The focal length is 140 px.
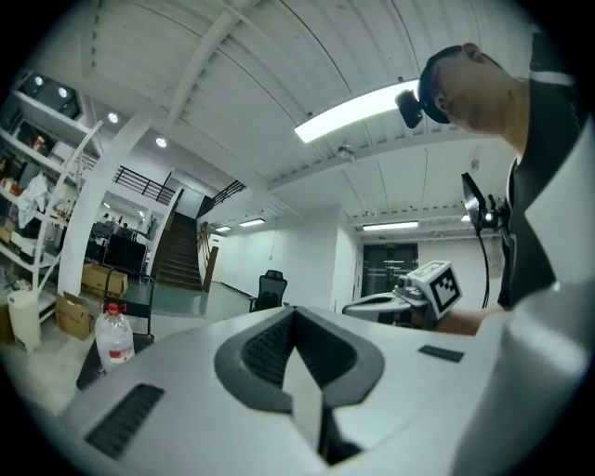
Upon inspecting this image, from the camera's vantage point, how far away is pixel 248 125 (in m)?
1.543

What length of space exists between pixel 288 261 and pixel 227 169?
2423 mm

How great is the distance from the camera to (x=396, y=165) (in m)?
1.704

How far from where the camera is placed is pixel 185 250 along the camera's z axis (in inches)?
159.66

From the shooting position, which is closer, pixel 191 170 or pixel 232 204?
pixel 232 204

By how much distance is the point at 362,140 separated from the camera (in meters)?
1.504

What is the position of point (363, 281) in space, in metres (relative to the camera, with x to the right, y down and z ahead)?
(2.424, 1.532, 4.499)

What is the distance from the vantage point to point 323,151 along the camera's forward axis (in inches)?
70.77

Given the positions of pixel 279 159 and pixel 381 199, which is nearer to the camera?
pixel 279 159

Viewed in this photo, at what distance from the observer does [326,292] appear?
2621 millimetres

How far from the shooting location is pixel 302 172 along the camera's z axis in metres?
2.204

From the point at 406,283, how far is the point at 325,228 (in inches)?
116.88

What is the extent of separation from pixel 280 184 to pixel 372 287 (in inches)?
169.31

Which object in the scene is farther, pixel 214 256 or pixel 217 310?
pixel 214 256

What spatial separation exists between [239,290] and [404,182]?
5206 millimetres

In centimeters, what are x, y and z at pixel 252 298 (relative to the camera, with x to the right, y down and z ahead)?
(-66.4, 98.2, 209.3)

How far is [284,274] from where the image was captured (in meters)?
3.411

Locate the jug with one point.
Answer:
[112,336]
